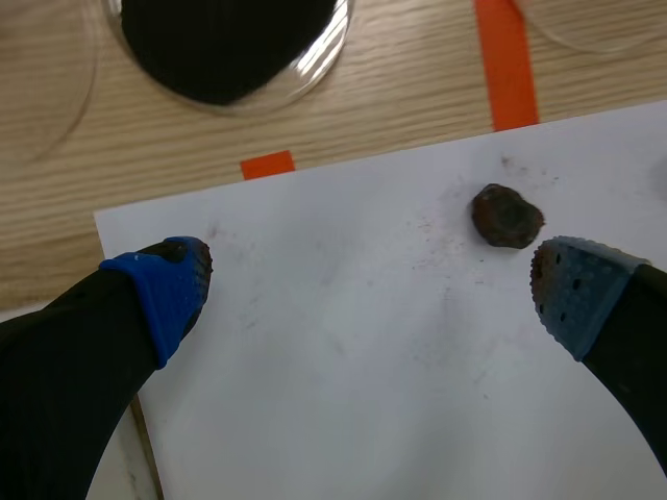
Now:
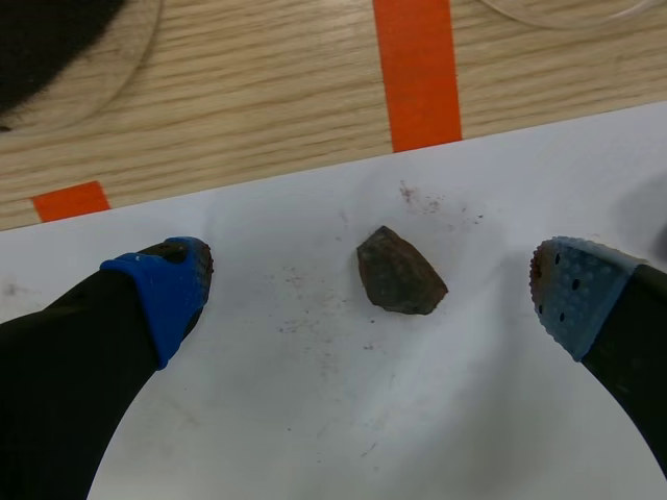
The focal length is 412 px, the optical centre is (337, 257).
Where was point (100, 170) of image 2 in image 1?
[293, 142]
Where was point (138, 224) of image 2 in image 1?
[314, 182]
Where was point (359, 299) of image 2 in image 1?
[472, 242]
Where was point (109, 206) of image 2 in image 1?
[294, 169]
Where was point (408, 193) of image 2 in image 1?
[505, 161]
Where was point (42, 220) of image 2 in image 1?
[244, 178]
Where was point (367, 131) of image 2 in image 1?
[476, 118]
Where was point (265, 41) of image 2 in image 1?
[411, 58]
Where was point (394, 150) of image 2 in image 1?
[494, 130]
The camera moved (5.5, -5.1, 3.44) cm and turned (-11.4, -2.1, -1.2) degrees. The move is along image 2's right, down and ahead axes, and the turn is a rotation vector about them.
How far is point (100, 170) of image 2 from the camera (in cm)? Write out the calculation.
Match in image 1: (293, 142)
Lens distortion: small
Without the rotation = (293, 142) rotated by (11.4, 2.1, 1.2) degrees = (309, 47)
Shift in x = 309 - 100 = 209 px
Pixels from centre = 309 - 337 = -28 px
Depth = (focal length · move right - pixels from centre · move ahead) / shift = (412 · 5.5 - (-28) · 3.44) / 209 = (2266 - (-96.32)) / 209 = 2362.32 / 209 = 11.3 cm
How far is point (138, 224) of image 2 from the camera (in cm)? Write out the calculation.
Match in image 1: (314, 182)
Lens distortion: small
Without the rotation = (314, 182) rotated by (11.4, 2.1, 1.2) degrees = (331, 93)
Shift in x = 331 - 138 = 193 px
Pixels from centre = 331 - 337 = -6 px
Depth = (focal length · move right - pixels from centre · move ahead) / shift = (412 · 5.5 - (-6) · 3.44) / 193 = (2266 - (-20.64)) / 193 = 2286.64 / 193 = 11.8 cm
